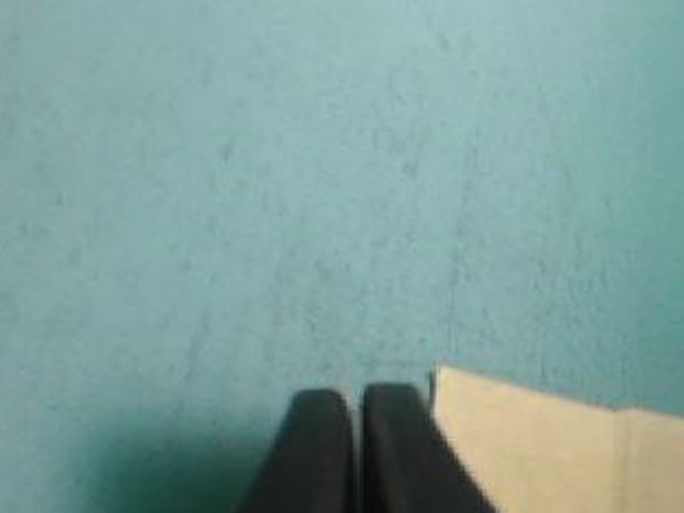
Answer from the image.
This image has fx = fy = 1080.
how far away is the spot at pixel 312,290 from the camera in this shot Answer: The depth is 29.8 cm.
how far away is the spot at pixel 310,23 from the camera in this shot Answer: The depth is 32.1 cm.
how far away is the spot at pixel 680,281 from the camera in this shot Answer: The depth is 45.0 cm.
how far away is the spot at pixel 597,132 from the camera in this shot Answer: The depth is 42.9 cm.
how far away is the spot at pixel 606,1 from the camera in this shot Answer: The depth is 46.0 cm.
